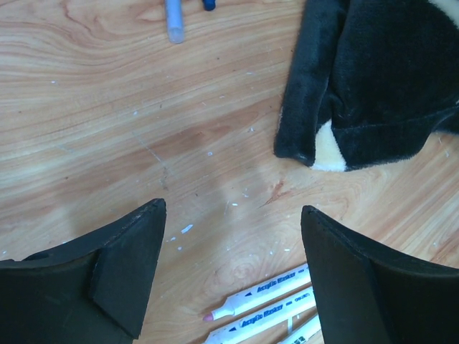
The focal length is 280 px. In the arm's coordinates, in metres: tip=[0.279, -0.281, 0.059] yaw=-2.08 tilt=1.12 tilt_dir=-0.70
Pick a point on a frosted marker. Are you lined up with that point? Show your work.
Frosted marker: pixel (267, 290)
Spot straight below the gripper: (207, 214)
Error right in the picture ≈ 0.044 m
Error up in the picture ≈ -0.051 m
Picture right, in the arm's axes = (cos(yaw), sin(yaw)) = (cos(-2.08), sin(-2.08)) = (-0.487, -0.873)
Picture up, in the arm's axes = (-sin(yaw), cos(yaw)) = (0.873, -0.487)
Move = error right * picture right + error up * picture up = 0.044 * (-0.487, -0.873) + (-0.051) * (0.873, -0.487) = (-0.066, -0.014) m
Target = tip + move = (0.279, -0.281) + (-0.066, -0.014) = (0.213, -0.295) m
Distance to move = sqrt((-0.066)^2 + (-0.014)^2) = 0.067 m
Lined up (within 0.02 m)? 0.067 >= 0.02, so no
